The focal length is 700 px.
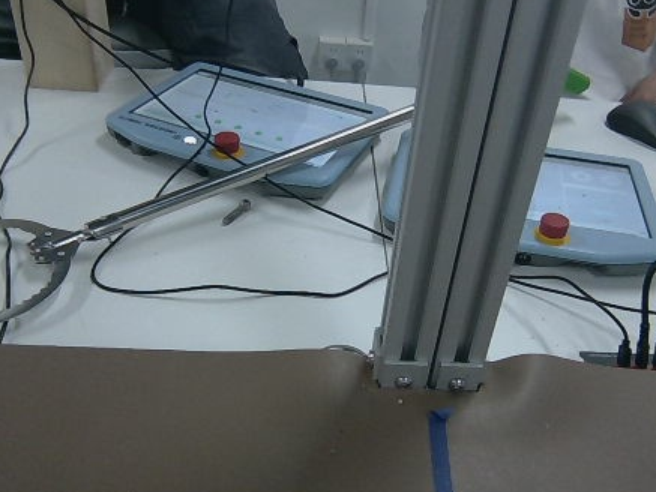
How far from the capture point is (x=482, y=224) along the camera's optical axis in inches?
13.89

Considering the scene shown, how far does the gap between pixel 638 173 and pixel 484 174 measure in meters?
0.576

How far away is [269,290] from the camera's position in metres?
0.665

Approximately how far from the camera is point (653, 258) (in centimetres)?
69.5

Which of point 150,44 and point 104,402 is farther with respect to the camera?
point 150,44

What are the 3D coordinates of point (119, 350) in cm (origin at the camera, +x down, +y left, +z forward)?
(6.5, 12.9, 43.6)

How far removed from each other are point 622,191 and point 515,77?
552 mm

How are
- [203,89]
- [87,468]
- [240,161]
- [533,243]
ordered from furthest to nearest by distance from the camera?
[203,89] → [240,161] → [533,243] → [87,468]

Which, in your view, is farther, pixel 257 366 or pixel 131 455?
pixel 257 366

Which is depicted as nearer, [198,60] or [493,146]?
[493,146]

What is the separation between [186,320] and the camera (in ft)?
2.048

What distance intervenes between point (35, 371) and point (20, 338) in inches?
7.51

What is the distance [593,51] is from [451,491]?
3.547 ft

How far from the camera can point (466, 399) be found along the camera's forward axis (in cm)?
41.4

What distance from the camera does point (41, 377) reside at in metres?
0.413

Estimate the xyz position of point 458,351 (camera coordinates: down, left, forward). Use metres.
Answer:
(0.063, -0.077, 0.408)

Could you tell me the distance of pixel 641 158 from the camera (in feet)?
3.089

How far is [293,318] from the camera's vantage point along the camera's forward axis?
634 millimetres

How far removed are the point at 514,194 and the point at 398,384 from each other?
0.140 meters

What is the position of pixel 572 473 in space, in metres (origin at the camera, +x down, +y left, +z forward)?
(0.128, -0.137, 0.381)

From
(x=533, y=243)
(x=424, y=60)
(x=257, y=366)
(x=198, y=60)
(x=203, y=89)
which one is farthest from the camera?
(x=198, y=60)

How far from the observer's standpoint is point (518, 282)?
69.1cm

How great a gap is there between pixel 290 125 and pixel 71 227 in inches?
11.63
